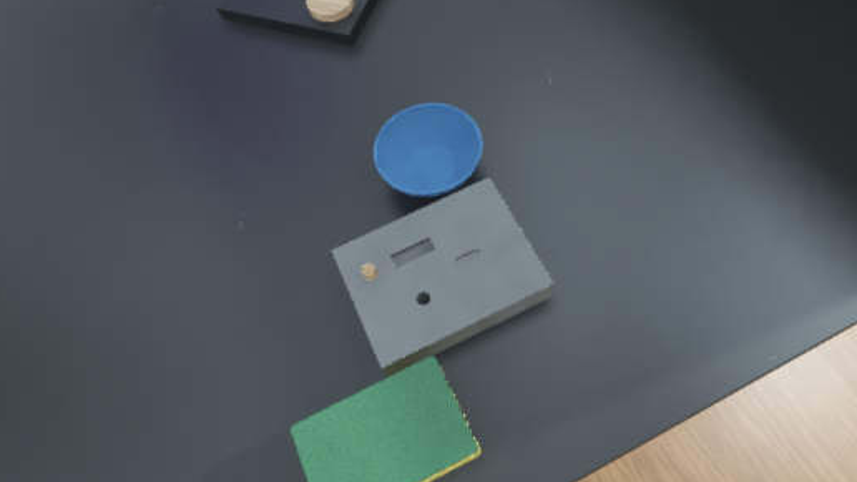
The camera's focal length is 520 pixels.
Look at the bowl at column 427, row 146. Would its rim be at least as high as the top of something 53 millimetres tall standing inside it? No
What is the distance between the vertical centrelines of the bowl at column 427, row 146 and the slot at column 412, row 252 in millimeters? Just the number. 93
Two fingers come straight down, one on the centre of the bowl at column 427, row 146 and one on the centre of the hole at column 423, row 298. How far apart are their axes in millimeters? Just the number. 129
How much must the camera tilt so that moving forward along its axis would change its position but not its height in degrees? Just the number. 62
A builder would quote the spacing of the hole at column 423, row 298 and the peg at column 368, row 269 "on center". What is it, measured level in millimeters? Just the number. 44
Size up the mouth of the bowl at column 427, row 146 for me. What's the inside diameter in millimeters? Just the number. 85
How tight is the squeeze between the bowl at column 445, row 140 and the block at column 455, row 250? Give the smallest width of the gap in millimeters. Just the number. 5
